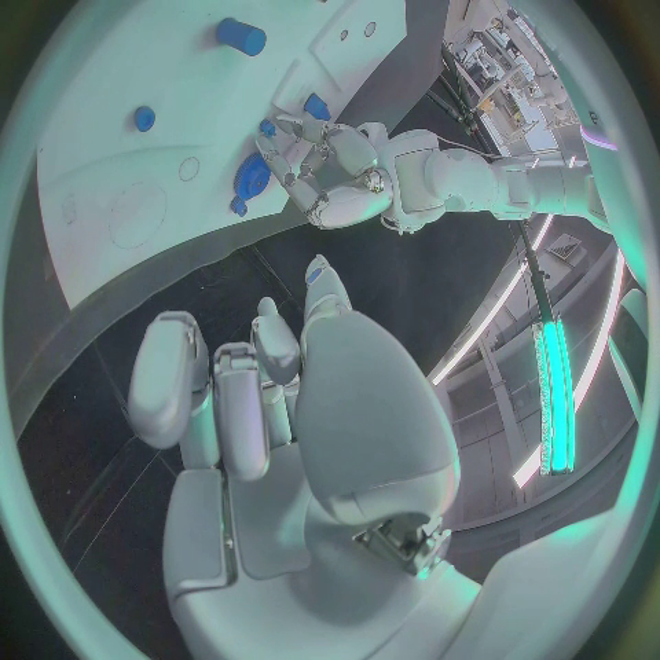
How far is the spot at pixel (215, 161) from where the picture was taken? 15.4 centimetres
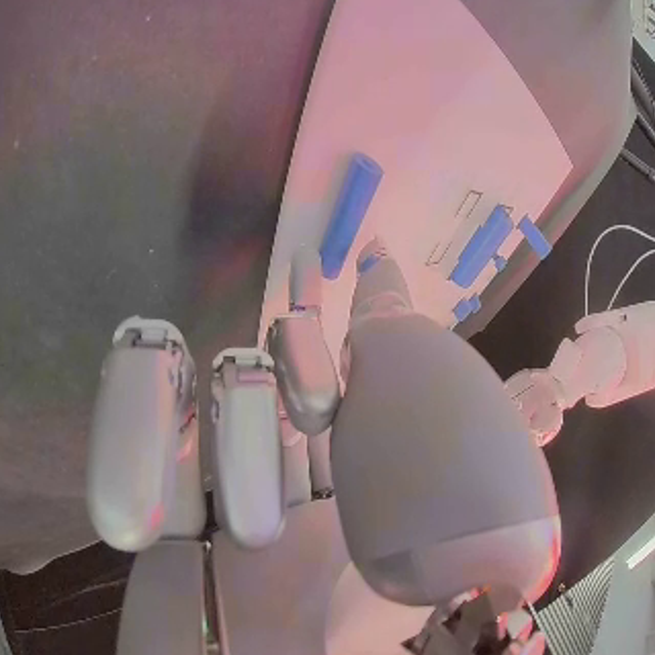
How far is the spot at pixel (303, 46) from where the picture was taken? 7.1 centimetres
